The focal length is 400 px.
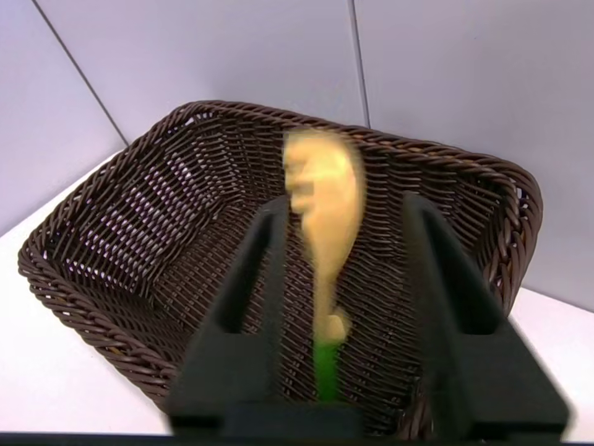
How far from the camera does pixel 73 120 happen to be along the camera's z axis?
512 millimetres

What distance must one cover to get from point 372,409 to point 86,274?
0.803 feet

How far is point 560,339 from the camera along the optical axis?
0.277 m

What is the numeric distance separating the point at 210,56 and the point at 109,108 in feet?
0.863

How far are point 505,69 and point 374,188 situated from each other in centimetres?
12.2

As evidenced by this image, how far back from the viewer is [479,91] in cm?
22.0

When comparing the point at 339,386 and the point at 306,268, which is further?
the point at 306,268

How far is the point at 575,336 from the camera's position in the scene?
0.275 meters

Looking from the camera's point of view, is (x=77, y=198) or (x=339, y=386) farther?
(x=77, y=198)

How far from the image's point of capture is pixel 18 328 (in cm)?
38.3

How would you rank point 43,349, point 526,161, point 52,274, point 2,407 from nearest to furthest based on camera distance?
point 526,161
point 52,274
point 2,407
point 43,349

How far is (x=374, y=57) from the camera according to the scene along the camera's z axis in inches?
9.77

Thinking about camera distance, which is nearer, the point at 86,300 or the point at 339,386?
the point at 86,300

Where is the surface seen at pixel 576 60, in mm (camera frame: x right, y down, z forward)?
(128, -74, 181)

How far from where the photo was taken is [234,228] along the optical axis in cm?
40.9

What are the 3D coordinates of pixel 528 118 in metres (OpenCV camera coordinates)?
(0.124, -0.056, 0.213)

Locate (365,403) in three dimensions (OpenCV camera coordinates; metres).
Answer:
(0.046, 0.121, 0.268)

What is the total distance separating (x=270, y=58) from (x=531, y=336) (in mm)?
277

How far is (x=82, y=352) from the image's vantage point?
1.143 feet

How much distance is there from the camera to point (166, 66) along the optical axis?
1.272 feet

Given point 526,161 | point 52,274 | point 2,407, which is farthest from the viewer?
point 2,407

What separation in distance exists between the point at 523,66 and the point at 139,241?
0.322 m

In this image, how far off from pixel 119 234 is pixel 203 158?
106 millimetres
